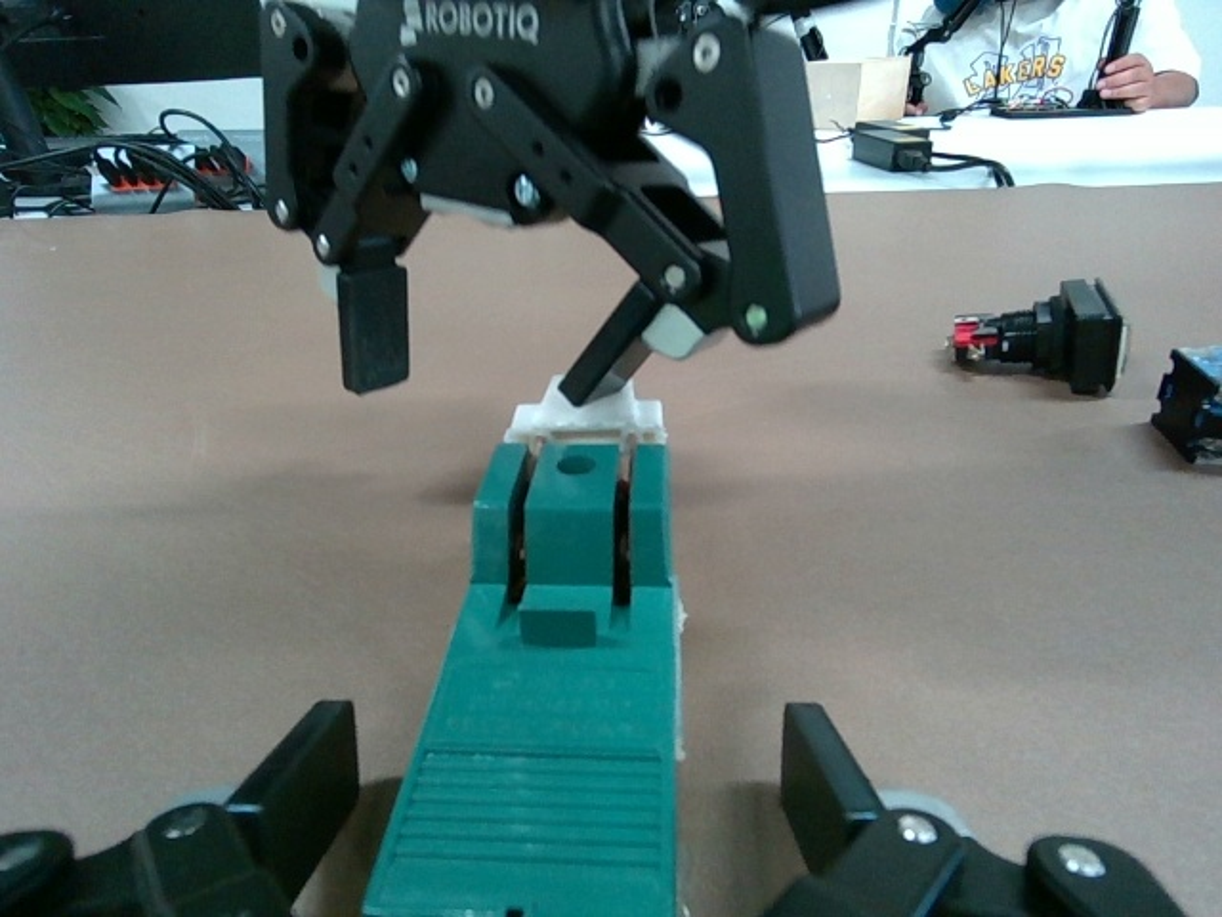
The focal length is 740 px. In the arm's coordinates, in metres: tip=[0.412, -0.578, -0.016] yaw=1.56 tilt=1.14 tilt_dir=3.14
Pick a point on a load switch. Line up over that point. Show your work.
Load switch: at (554, 726)
Where the gripper would land: (570, 746)
Error right in the image ≈ 0.001 m
Error up in the image ≈ -0.026 m (as if seen from straight overhead; perspective puts the point's pixel above the landing spot)
Image right, in the arm's axes = (cos(yaw), sin(yaw)) = (cos(1.56), sin(1.56)) = (0.011, 1.000)
Image up, in the arm's axes = (-sin(yaw), cos(yaw)) = (-1.000, 0.011)
Move = error right · image right + error up · image up = 0.001 · (0.011, 1.000) + (-0.026) · (-1.000, 0.011) = (0.026, 0.001) m
Target = tip + move = (0.412, -0.578) + (0.026, 0.001) = (0.438, -0.577) m
Distance to move = √(0.026² + 0.001²) = 0.026 m
Lined up before the move (within 0.02 m)? 0.026 ≥ 0.02, so no
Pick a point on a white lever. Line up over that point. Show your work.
White lever: at (592, 405)
Where the gripper would land: (570, 746)
Error right in the image ≈ 0.005 m
Error up in the image ≈ 0.070 m
Image right, in the arm's axes = (cos(yaw), sin(yaw)) = (cos(1.56), sin(1.56)) = (0.011, 1.000)
Image up, in the arm's axes = (-sin(yaw), cos(yaw)) = (-1.000, 0.011)
Move = error right · image right + error up · image up = 0.005 · (0.011, 1.000) + 0.070 · (-1.000, 0.011) = (-0.070, 0.006) m
Target = tip + move = (0.412, -0.578) + (-0.070, 0.006) = (0.342, -0.572) m
Distance to move = √((-0.070)² + 0.006²) = 0.070 m
Lined up before the move (within 0.02 m)? 0.070 ≥ 0.02, so no
